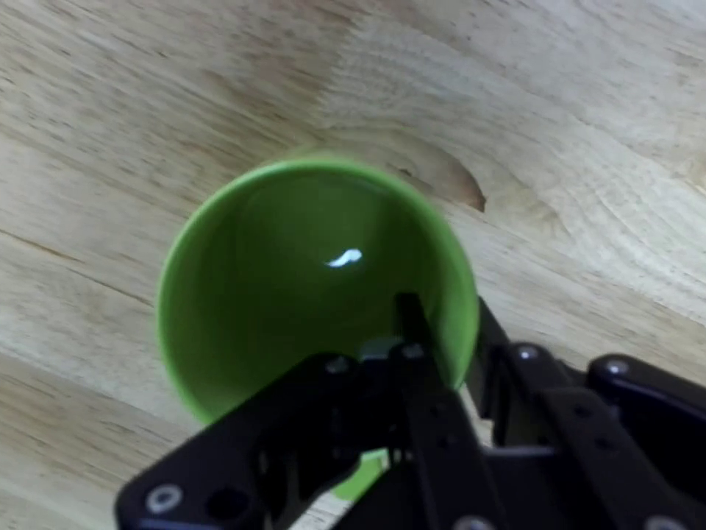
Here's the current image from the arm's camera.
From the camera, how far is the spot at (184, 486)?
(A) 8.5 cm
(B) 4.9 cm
A

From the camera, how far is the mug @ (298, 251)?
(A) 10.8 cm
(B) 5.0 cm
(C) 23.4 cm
C

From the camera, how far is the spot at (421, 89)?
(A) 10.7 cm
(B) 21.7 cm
B

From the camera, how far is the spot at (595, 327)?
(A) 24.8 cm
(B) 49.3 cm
A

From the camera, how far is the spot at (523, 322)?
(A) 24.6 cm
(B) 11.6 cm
A

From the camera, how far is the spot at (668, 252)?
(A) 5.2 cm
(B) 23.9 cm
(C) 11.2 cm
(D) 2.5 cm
B

